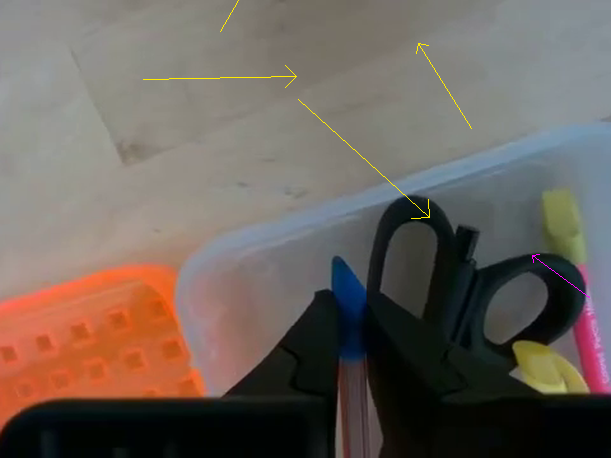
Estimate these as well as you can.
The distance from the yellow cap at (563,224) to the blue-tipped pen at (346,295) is 7.4 cm.
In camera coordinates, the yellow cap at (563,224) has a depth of 12.5 cm.
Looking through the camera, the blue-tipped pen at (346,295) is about 10.3 cm away.
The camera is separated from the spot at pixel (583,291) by 12.3 cm.
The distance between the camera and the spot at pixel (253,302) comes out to 15.3 cm.
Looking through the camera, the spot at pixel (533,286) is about 13.4 cm away.
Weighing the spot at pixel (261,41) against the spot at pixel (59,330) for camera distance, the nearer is the spot at pixel (261,41).
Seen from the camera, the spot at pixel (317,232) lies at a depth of 14.7 cm.
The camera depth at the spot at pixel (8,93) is 15.2 cm.
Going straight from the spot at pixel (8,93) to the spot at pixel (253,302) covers 11.9 cm.
